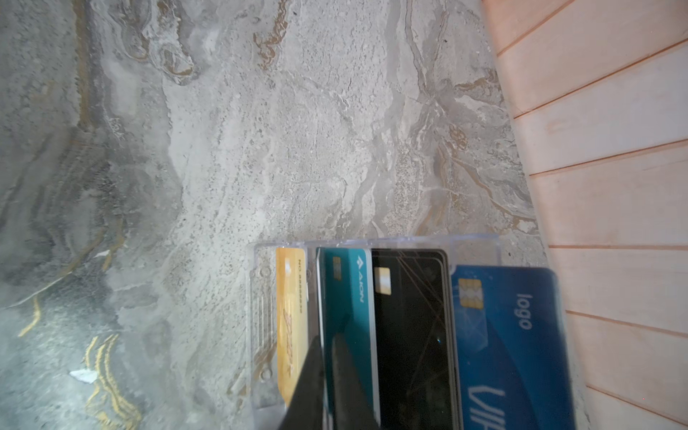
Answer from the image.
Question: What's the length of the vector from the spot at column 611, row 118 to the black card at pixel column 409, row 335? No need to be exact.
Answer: Approx. 11 inches

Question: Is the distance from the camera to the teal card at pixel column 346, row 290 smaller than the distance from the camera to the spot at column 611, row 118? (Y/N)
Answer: Y

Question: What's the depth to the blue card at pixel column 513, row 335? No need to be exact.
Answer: Approx. 4 inches

